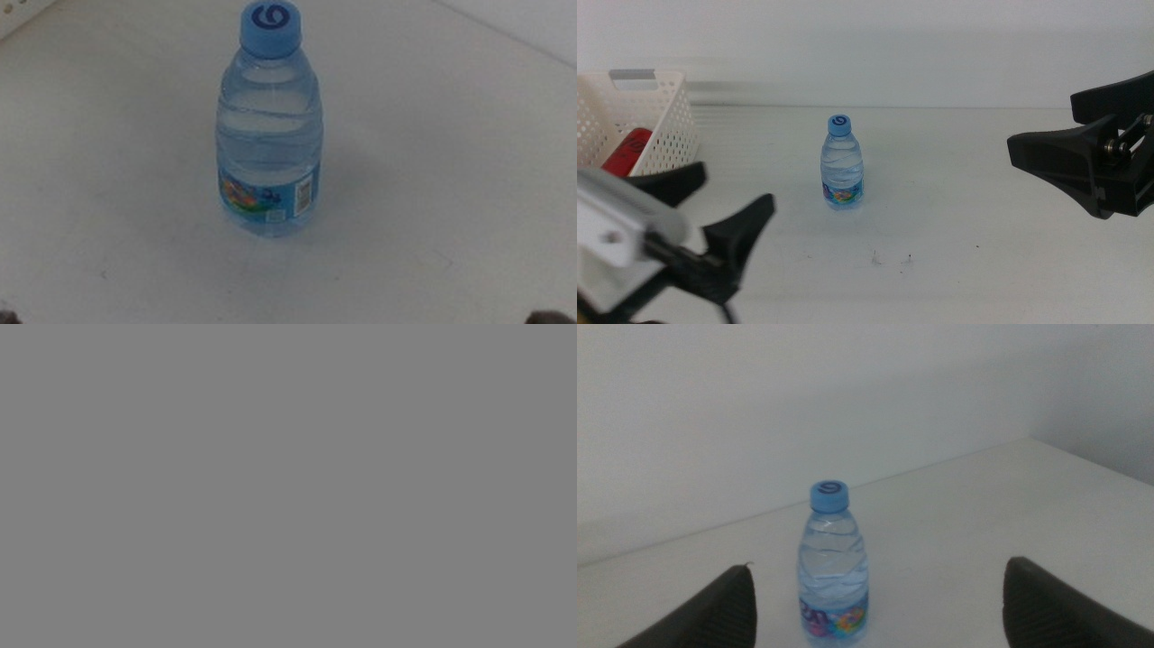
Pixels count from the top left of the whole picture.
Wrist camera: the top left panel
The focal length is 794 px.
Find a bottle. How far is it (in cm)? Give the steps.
Position in the image: (269, 124)
Edges: (217, 116), (323, 116)
Apparent size = 323 - 217 = 106 px
True size ~ 6.0 cm
Distance from the camera = focal length * true size / apparent size = 794 * 6.0 / 106 = 44.9 cm
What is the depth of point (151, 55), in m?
0.641
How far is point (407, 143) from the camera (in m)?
0.580
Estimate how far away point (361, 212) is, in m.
0.540
